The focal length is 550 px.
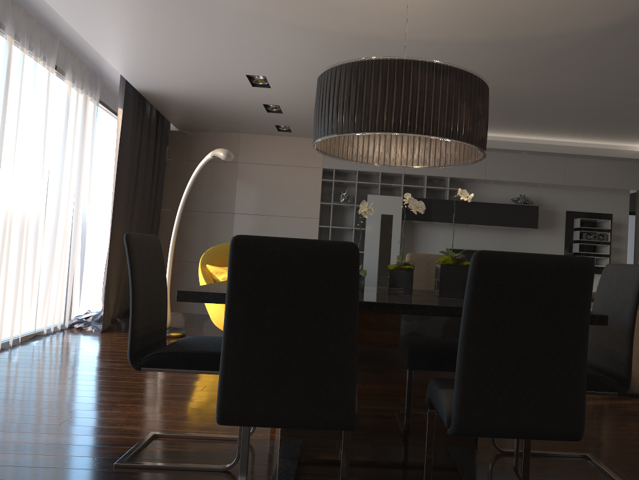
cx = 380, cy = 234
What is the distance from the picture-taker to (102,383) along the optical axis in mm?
3552

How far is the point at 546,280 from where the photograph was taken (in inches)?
63.4

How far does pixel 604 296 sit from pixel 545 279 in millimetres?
1198

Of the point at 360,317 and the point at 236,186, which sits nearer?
the point at 360,317

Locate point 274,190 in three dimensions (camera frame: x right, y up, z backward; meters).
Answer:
(-1.45, 0.60, -7.52)

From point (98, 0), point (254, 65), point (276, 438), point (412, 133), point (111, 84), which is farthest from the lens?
point (111, 84)

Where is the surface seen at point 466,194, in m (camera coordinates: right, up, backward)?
(0.38, 0.18, -2.44)

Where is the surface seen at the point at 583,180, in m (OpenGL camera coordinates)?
(2.87, 0.76, -7.76)

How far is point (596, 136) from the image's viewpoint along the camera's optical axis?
7253mm

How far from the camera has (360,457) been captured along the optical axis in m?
2.45

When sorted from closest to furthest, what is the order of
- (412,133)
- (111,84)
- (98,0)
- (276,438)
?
(412,133) → (276,438) → (98,0) → (111,84)

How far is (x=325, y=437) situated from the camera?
2.44m

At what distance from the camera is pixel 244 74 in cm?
499

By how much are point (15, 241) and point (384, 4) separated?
349cm

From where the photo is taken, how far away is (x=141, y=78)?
17.4 ft

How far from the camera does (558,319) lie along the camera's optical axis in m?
1.63

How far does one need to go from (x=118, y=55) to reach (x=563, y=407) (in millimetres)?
4606

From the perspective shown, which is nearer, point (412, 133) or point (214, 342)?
point (412, 133)

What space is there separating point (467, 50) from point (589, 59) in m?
0.93

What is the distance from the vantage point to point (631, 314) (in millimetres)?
2382

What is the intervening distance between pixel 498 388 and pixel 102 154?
619cm

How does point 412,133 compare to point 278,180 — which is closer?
point 412,133

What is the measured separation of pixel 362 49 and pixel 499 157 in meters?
3.96
